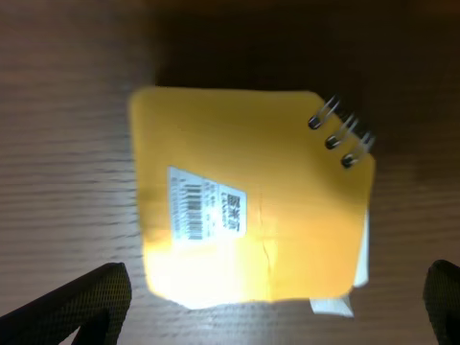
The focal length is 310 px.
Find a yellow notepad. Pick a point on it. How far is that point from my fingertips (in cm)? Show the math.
Where the fingertips would meet: pixel (274, 285), depth: about 9.5 cm
Yellow notepad: pixel (253, 200), depth: about 10.4 cm
Forward = object depth - fingertip depth = 10.4 - 9.5 = 0.9 cm
Right of the fingertips: about -0.7 cm
Down from the fingertips: about -2.5 cm
Total distance = sqrt(forward^2 + right^2 + down^2) = sqrt(0.9^2 + (-0.7)^2 + (-2.5)^2) = 2.7 cm
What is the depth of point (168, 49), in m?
0.107
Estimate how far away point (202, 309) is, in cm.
14.4
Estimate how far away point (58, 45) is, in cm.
10.4
